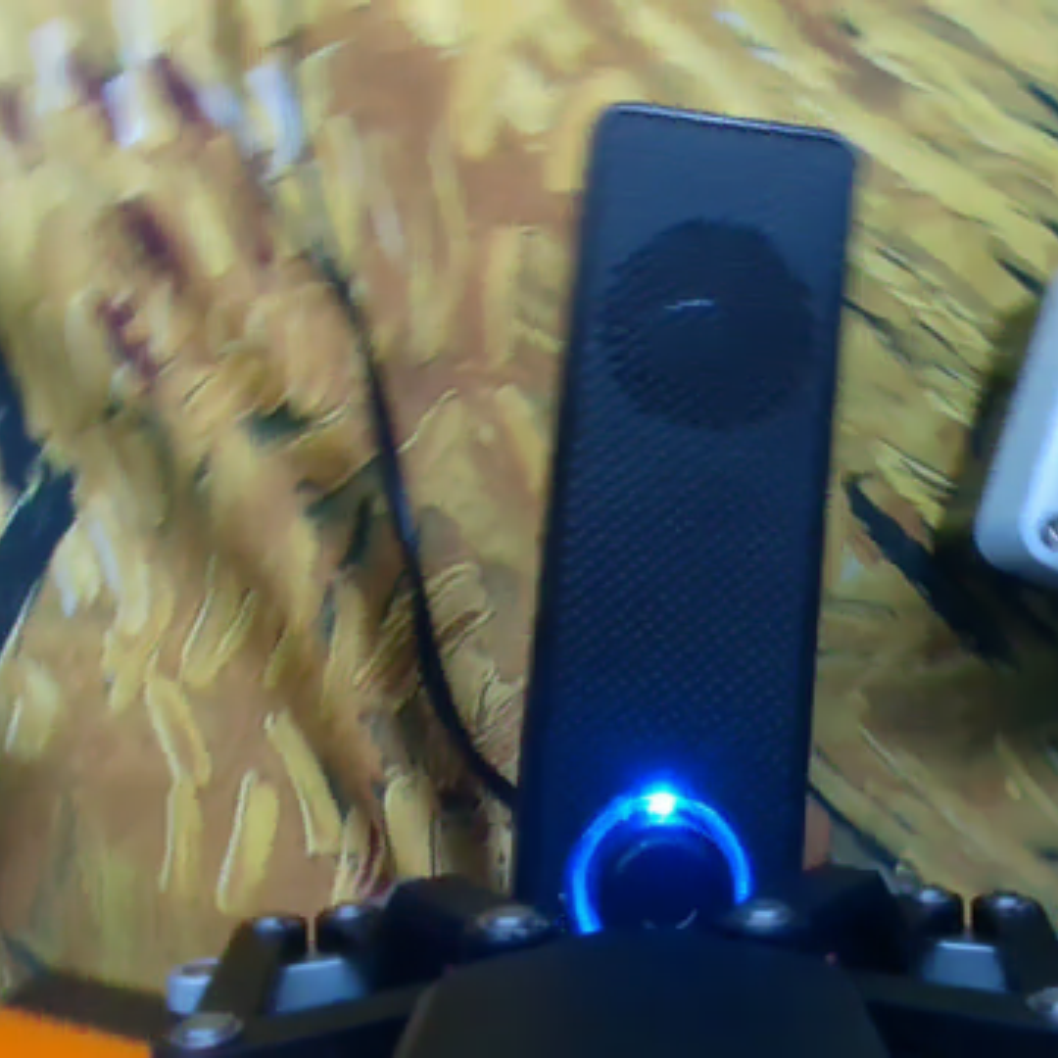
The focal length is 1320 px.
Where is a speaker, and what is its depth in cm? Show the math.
Pixel: (683, 556)
Edge pixels: (551, 513), (821, 534)
Size in the image = sqrt((821 - 551)**2 + (534 - 513)**2) = 271 px
Physical size ~ 5.5 cm
Depth = focal length * physical size / size in the image = 1320 * 5.5 / 271 = 26.8 cm
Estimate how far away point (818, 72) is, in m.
0.329
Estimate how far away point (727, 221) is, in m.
0.271
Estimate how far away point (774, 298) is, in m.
0.271
